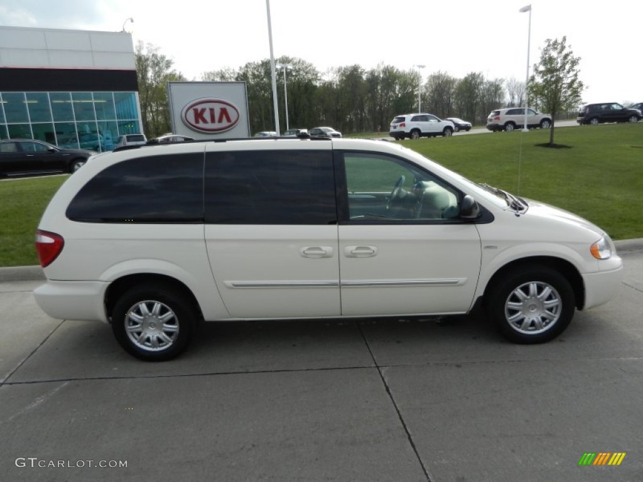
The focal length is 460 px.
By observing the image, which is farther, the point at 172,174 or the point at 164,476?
the point at 172,174

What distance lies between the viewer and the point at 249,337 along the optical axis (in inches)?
171

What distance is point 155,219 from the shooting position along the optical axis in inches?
146

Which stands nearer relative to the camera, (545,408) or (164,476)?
(164,476)

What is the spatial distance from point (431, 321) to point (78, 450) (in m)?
3.15

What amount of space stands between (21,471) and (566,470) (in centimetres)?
304

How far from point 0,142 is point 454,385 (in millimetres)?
19600

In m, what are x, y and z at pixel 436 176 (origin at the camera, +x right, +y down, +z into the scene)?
(0.95, -0.53, 3.80)

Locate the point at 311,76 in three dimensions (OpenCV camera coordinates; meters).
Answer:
(-1.51, -24.09, 67.31)

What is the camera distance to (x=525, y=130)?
2703 centimetres

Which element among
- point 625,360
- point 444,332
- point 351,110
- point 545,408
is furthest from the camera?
point 351,110

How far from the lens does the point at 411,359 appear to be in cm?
380

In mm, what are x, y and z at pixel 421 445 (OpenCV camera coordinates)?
(595, 1217, 2734)

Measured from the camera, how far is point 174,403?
3264 mm

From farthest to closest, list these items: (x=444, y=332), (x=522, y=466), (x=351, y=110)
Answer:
(x=351, y=110) → (x=444, y=332) → (x=522, y=466)

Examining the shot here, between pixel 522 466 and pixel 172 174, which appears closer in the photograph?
pixel 522 466

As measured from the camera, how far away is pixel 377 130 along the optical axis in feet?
236

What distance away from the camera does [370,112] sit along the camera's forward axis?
71625 millimetres

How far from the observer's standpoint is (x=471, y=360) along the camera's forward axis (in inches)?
147

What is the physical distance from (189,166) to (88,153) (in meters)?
16.3

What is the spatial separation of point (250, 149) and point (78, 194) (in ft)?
4.74

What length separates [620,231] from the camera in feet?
23.8

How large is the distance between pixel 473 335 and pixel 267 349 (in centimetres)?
187
